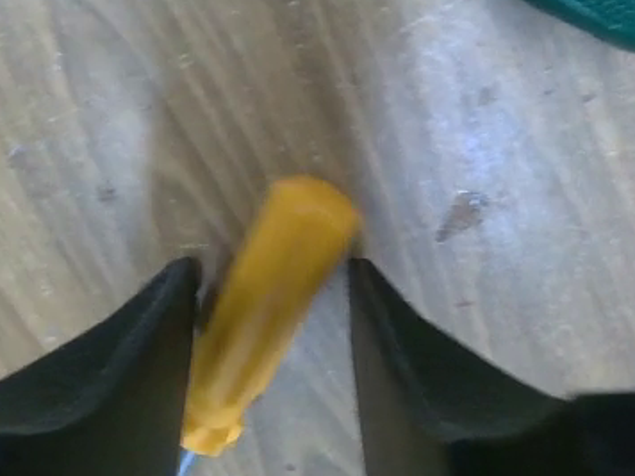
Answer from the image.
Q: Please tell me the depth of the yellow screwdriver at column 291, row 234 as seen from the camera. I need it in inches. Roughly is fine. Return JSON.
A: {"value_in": 5}
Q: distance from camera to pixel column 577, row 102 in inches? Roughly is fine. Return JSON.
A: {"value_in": 5}
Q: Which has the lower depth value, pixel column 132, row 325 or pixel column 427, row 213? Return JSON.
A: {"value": "pixel column 132, row 325"}
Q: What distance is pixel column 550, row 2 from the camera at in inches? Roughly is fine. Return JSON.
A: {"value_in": 4}
